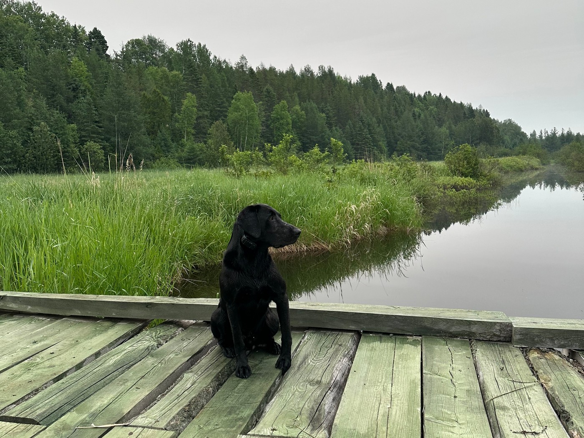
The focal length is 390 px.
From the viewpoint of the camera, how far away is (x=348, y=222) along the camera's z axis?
9.25 metres

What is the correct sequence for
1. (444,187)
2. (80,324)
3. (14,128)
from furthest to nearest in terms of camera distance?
1. (14,128)
2. (444,187)
3. (80,324)

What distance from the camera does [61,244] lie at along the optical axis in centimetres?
382

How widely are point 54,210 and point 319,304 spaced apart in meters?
4.14

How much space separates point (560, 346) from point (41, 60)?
181 ft

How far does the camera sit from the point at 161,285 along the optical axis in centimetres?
528

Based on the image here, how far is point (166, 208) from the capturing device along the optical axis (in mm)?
7035

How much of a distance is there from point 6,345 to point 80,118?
149ft

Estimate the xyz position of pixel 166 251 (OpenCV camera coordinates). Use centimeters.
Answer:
(-189, 49, 591)

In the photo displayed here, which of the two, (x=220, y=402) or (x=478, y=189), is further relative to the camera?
(x=478, y=189)

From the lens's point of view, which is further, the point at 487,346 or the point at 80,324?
the point at 80,324

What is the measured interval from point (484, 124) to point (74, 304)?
286ft

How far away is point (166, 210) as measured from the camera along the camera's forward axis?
694 centimetres

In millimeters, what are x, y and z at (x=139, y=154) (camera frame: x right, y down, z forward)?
(-15717, -6583, 40438)

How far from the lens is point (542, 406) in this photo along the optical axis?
1.60 meters

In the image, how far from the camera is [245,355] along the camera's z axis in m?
1.95

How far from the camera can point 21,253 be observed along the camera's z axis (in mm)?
4043

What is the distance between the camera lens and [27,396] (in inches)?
71.6

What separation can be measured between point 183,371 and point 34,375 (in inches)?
29.9

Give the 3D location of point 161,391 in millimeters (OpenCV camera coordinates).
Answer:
(-615, 809, 1850)

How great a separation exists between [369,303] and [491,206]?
43.9ft

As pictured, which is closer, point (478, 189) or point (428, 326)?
point (428, 326)

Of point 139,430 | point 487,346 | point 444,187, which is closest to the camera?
point 139,430
